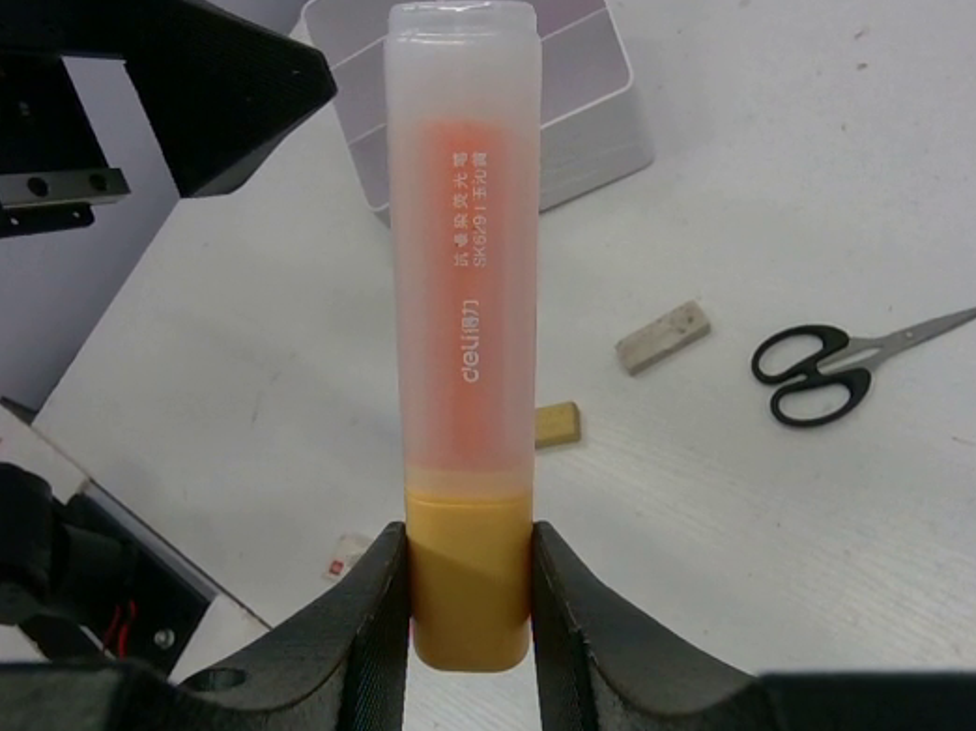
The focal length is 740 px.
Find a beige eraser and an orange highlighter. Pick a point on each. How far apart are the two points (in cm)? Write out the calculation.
Beige eraser: at (681, 328), depth ≈ 43.0 cm
Orange highlighter: at (460, 58), depth ≈ 10.2 cm
Offset in the image plane ≈ 12.2 cm
Depth offset = 43.0 - 10.2 = 32.8 cm
Total distance = √(offset in the image plane² + depth offset²) = √(12.2² + 32.8²) = 35.0 cm
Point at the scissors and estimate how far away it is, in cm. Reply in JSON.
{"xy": [806, 374], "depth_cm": 39.5}
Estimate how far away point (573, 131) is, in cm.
45.9
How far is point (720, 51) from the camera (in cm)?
50.6
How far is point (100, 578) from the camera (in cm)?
51.1
